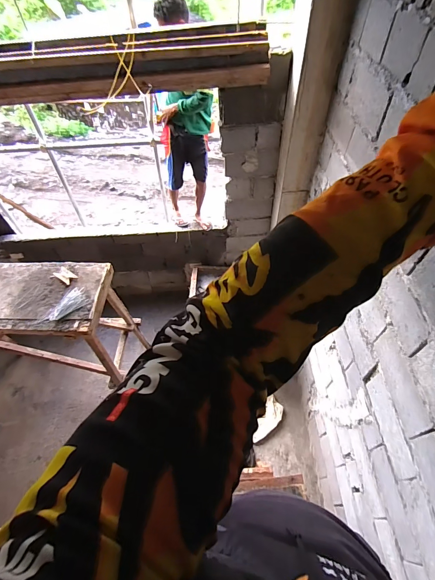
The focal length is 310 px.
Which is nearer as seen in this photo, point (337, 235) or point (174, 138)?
point (337, 235)

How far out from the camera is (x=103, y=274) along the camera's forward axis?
1.647 metres

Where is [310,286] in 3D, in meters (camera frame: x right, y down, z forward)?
(0.058, -0.002, 0.195)

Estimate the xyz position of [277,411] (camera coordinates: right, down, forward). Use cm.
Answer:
(44.7, 90.8, 237.5)

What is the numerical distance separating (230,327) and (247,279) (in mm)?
33

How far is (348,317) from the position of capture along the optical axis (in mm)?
1528

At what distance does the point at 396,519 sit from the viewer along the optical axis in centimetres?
127.8

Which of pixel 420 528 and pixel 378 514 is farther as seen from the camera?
pixel 378 514

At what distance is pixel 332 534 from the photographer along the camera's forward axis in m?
0.364

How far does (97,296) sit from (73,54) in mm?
1257

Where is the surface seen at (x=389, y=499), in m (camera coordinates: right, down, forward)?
(0.709, 0.857, 1.320)

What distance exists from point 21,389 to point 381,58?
2986 millimetres

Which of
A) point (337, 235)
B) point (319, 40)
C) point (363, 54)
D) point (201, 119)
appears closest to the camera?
point (337, 235)

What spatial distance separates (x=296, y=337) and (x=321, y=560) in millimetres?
225

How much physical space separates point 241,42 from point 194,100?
0.458m

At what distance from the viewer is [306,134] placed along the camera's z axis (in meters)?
1.767

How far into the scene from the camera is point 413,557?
3.910 feet

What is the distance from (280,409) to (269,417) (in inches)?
4.14

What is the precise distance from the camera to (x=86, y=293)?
5.177 ft

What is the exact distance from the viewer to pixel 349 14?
4.287 feet

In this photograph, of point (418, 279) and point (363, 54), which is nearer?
point (418, 279)

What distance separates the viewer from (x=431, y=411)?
1034mm

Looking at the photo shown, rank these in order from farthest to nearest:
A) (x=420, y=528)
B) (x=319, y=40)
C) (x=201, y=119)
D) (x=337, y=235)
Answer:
(x=201, y=119) > (x=319, y=40) > (x=420, y=528) > (x=337, y=235)
